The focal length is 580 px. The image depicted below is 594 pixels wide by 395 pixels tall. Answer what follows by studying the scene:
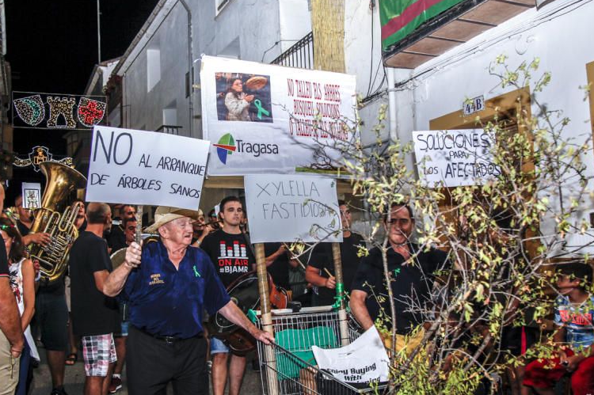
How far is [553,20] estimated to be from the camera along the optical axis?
22.7 feet

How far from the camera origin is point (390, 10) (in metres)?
8.87

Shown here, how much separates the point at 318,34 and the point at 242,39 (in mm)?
5036

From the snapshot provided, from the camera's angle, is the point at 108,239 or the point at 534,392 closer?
the point at 534,392

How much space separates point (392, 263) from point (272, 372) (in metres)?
1.30

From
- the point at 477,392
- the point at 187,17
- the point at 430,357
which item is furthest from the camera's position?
the point at 187,17

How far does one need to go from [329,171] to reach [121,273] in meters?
4.26

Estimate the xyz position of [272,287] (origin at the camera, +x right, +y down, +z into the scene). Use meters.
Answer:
(-0.27, 0.96, 6.21)

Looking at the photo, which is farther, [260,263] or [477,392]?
[477,392]

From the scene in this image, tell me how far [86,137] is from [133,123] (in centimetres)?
1221

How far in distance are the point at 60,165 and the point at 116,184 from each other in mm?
2597

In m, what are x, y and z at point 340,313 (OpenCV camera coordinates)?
(0.33, 0.91, 4.59)

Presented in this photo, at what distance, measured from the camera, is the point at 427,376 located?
2961 millimetres

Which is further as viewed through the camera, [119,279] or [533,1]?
[533,1]

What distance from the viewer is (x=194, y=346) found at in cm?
400

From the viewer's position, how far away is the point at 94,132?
13.6 feet

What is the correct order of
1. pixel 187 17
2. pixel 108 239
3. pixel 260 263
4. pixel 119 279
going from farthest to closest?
pixel 187 17 → pixel 108 239 → pixel 260 263 → pixel 119 279

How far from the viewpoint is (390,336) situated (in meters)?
3.86

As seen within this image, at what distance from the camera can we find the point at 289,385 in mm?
4129

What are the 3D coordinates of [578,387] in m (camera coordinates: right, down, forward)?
(2.45, 1.66, 5.25)

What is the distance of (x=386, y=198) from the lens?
120 inches

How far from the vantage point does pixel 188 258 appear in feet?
13.6

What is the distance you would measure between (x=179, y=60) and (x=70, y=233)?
47.3 ft
